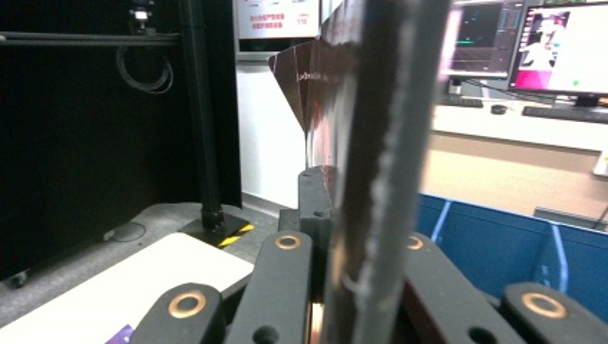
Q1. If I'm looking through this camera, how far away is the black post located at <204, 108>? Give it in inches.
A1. 62.1 inches

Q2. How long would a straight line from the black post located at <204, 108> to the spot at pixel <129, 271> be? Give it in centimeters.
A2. 111.3 centimeters

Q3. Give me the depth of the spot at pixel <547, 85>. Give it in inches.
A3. 54.6 inches

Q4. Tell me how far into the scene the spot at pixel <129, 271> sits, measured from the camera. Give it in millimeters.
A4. 606 millimeters

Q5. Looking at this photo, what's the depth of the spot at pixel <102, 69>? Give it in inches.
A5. 52.5 inches

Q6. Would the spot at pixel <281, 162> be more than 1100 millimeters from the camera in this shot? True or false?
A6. true

